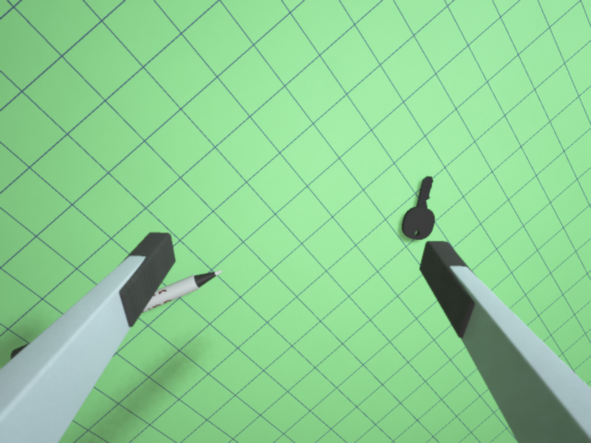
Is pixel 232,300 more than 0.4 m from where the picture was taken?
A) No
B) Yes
A) No
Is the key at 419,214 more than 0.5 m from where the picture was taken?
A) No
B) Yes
A) No
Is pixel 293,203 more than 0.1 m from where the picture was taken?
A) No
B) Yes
B) Yes
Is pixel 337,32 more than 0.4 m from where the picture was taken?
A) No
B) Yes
A) No
